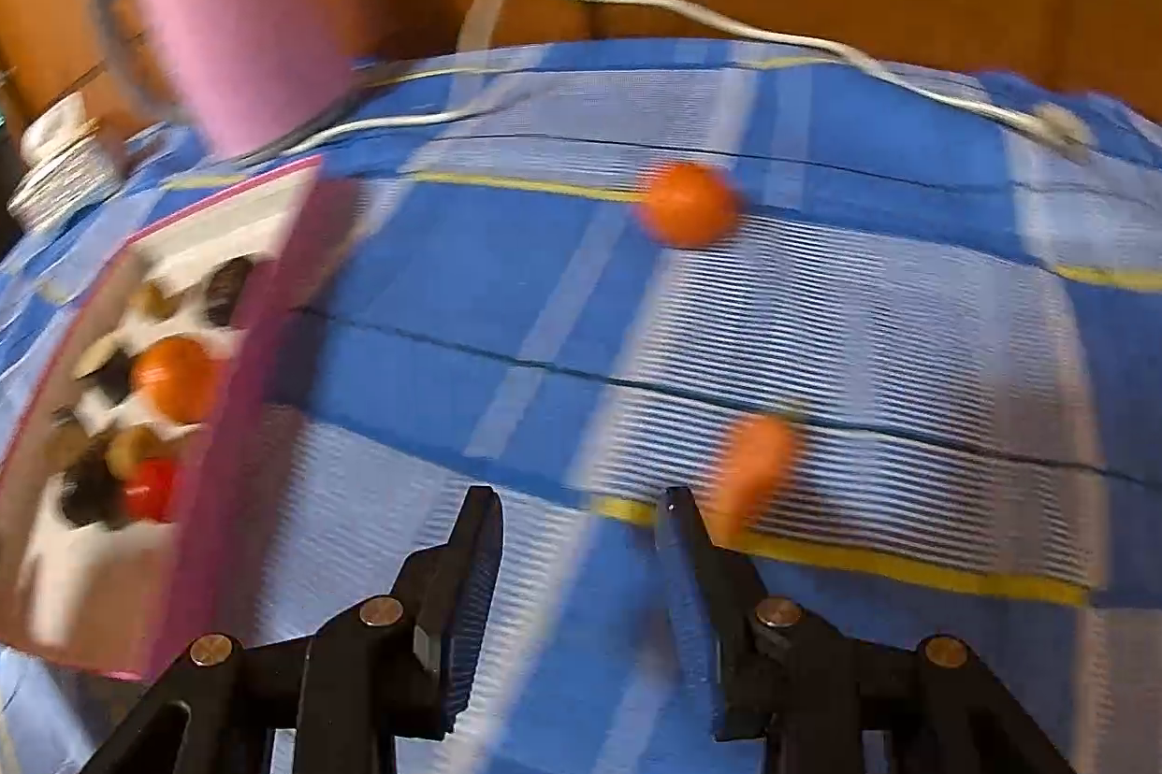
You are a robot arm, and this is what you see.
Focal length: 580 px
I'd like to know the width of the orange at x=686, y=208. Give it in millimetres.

approximately 42 mm

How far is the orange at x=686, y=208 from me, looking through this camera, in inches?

approximately 8.9 in

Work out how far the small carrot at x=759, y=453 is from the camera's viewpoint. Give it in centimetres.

approximately 15.4 cm

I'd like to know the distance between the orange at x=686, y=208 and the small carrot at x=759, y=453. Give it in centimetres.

approximately 11.3 cm

